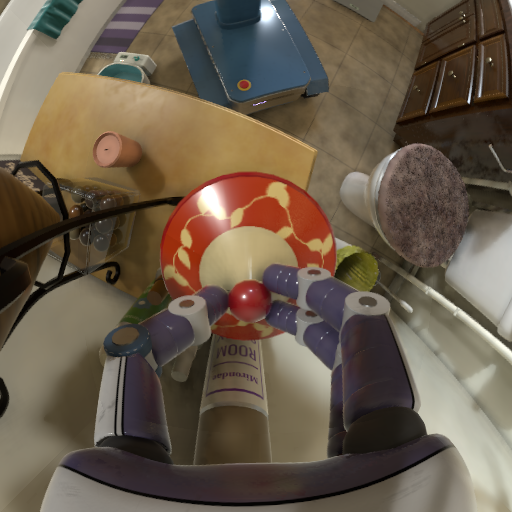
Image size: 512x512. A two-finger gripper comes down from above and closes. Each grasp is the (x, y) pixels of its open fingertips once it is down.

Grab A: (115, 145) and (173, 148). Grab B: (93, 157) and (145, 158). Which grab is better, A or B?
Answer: B

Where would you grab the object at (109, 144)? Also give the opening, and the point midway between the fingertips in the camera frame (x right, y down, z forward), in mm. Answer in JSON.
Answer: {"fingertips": [[113, 175], [126, 127]], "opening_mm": 67, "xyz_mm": [-179, -136, 236]}

